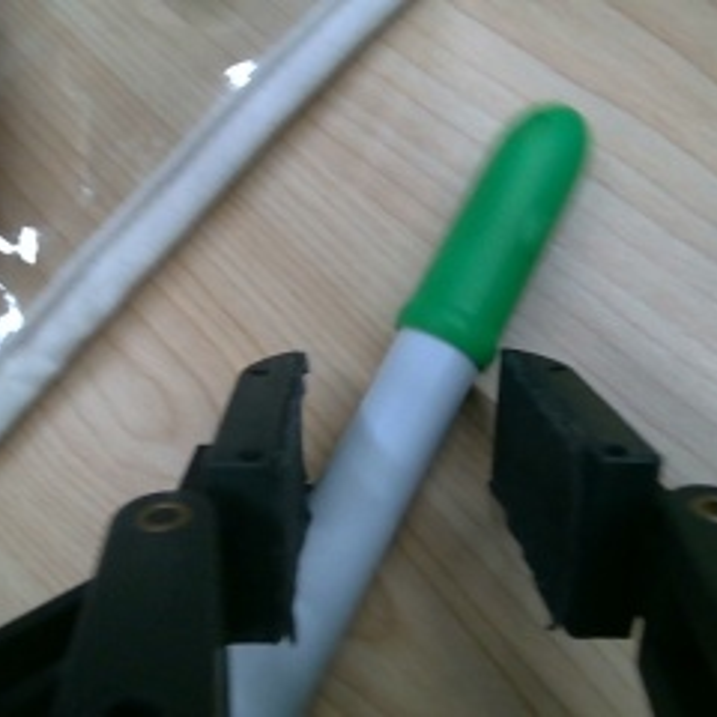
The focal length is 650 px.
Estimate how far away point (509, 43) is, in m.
0.127
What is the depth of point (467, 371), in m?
0.103
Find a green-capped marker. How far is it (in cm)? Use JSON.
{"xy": [497, 237], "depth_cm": 10.4}
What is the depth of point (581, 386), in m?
0.081
